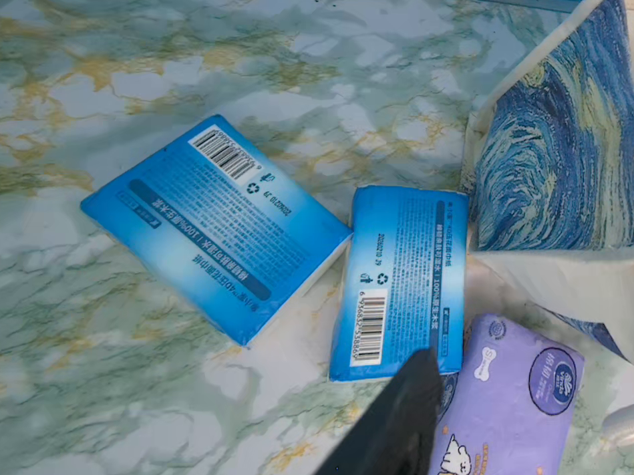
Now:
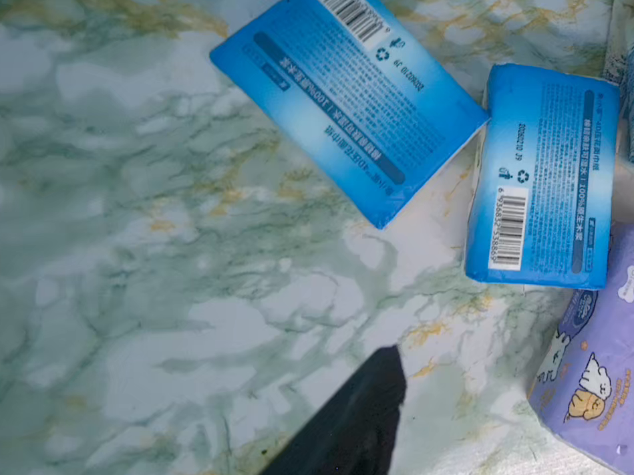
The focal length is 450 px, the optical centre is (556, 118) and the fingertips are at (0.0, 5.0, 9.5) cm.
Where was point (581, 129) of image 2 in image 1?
[434, 233]
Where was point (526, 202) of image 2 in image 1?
[385, 301]
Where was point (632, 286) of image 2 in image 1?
[487, 365]
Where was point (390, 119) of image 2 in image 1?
[258, 243]
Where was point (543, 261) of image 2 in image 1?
[402, 352]
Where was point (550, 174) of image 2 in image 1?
[407, 273]
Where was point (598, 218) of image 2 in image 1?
[452, 307]
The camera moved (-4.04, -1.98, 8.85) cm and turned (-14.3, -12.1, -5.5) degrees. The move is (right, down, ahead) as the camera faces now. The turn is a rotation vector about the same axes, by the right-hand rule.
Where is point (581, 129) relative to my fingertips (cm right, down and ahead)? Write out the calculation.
In image 1: (434, 233)
Lens distortion: small
Corrected for the turn = (434, 233) rotated by (14.3, 12.1, 5.5) degrees = (530, 109)
Disparity in x = 530 - 581 = -51 px
Pixels from centre = 530 - 556 = -26 px
Depth = (focal length * move right - pixels from centre * move ahead) / disparity = (450 * (-4.04) - (-26) * 8.85) / (-51) = (-1818 - (-230.1)) / (-51) = -1587.9 / (-51) = 31.1 cm
Right of the camera = (x - centre x) * depth / focal length = (581 - 556) * 31.1 / 450 = 1.7 cm
Down from the camera = (y - centre y) * depth / focal length = (129 - 118) * 31.1 / 450 = 0.8 cm
Offset = (right, down, depth) - fingertips = (1.7, 0.8, 31.1) - (0.0, 5.0, 9.5) = (1.7, -4.2, 21.6) cm
If I closed now, would that point be between the fingertips? no
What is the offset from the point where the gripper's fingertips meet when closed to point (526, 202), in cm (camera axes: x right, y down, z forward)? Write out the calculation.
In image 1: (385, 301)
Lens distortion: small
Corrected for the turn = (385, 301) rotated by (14.3, 12.1, 5.5) degrees = (485, 163)
Disparity in x = 485 - 526 = -41 px
Pixels from centre = 485 - 556 = -71 px
Depth = (focal length * move right - pixels from centre * move ahead) / disparity = (450 * (-4.04) - (-71) * 8.85) / (-41) = (-1818 - (-628.35)) / (-41) = -1189.65 / (-41) = 29.0 cm
Right of the camera ~ -1.9 cm
Down from the camera ~ 5.1 cm
Offset = (right, down, depth) - fingertips = (-1.9, 5.1, 29.0) - (0.0, 5.0, 9.5) = (-1.9, 0.1, 19.5) cm
If I closed now, would that point be between the fingertips? no
